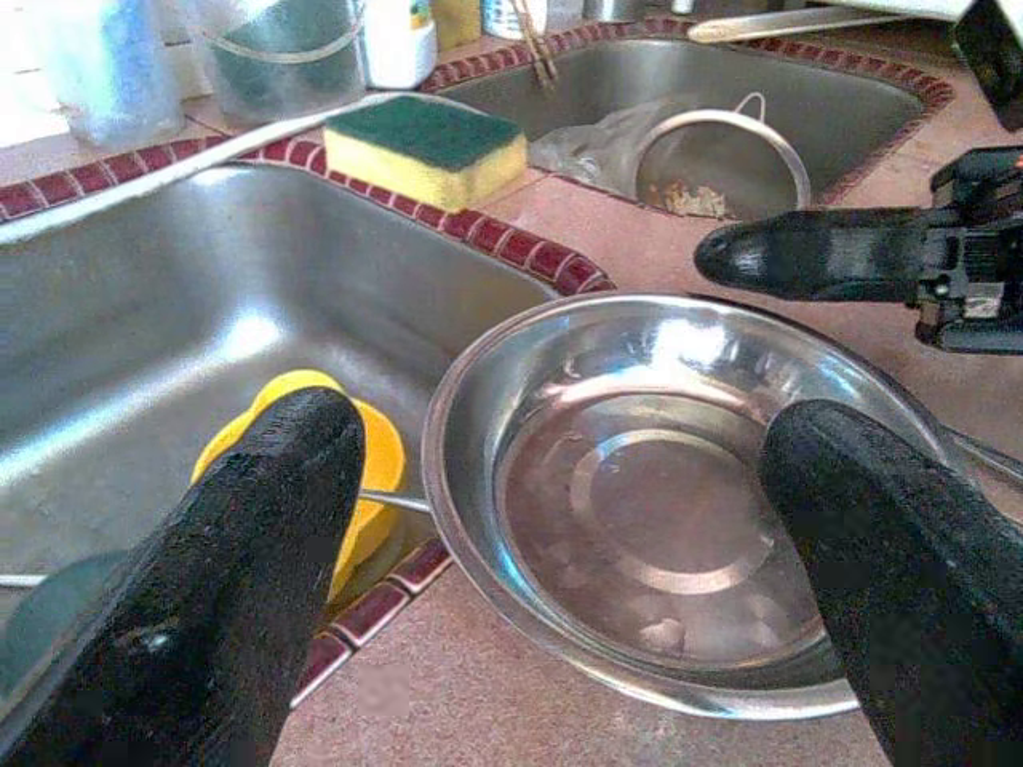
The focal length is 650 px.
Q1. in camera coordinates (x right, y down, z forward), what is the position of the sponge? use centimetres.
A1. [-3.8, -11.5, 33.3]

